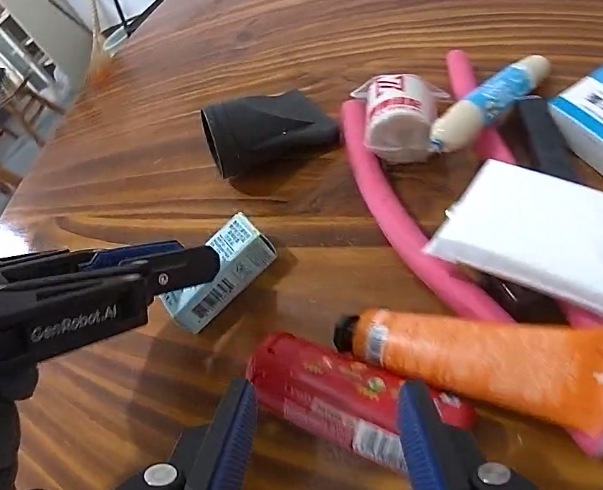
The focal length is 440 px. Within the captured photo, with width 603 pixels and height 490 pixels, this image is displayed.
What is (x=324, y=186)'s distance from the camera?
260mm

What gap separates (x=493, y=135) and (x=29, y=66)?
11.437 feet

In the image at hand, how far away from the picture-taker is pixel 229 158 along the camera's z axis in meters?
0.27

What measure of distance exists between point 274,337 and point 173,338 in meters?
0.09

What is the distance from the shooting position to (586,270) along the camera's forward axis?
0.13 meters

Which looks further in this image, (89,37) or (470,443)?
(89,37)

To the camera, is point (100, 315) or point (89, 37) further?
point (89, 37)

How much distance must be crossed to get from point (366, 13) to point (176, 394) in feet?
1.14

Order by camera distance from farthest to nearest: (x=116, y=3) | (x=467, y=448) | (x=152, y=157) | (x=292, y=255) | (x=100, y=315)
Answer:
(x=116, y=3) → (x=152, y=157) → (x=292, y=255) → (x=100, y=315) → (x=467, y=448)

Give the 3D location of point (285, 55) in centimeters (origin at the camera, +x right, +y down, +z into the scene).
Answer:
(-1.6, -17.0, 37.2)

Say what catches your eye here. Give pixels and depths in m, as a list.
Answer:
- red tube (349, 405): 0.153 m
- box (227, 283): 0.232 m

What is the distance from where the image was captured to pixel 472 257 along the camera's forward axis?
0.16 m

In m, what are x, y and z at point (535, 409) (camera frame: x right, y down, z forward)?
(0.080, 0.055, 0.128)

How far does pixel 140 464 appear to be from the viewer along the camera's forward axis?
0.21 metres

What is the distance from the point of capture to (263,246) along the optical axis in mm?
233

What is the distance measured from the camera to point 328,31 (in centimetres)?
36.8

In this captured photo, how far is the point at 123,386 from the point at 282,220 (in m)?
0.14

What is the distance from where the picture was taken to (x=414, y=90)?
0.23 metres
